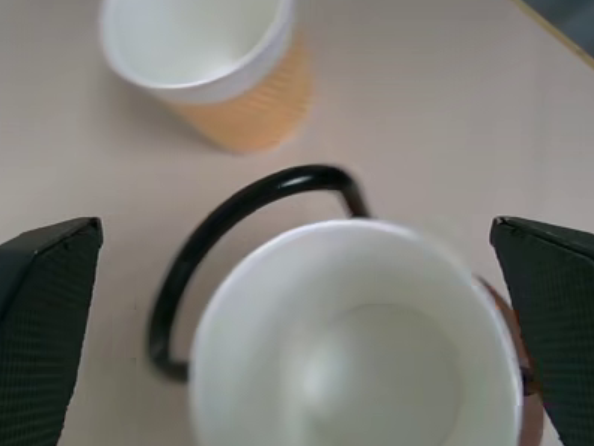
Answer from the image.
**Question:** Where in the image do you see a scale, and how far from the camera (in centimetres)?
**Answer:** Not visible.

**Question:** Point to the top cup, then give the depth in centimetres.
**Answer:** (350, 400), 20.9 centimeters

**Question:** How far back from the lens is pixel (295, 234)? I need it in centimetres. Number only.
**Answer:** 14.8

